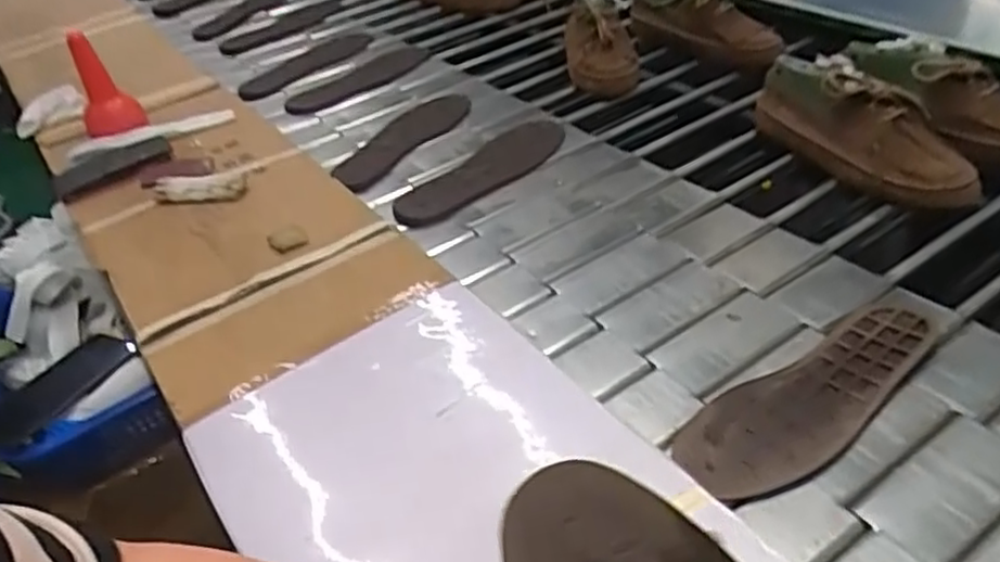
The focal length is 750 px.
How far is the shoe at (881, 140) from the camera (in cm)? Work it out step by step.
Edge pixels: (766, 73), (980, 200)
Real size across the line of sight ~ 26.2 cm
Apparent size = sqrt((980 - 766)**2 + (200 - 73)**2) = 249 px
Depth = focal length * real size / apparent size = 750 * 26.2 / 249 = 78.9 cm
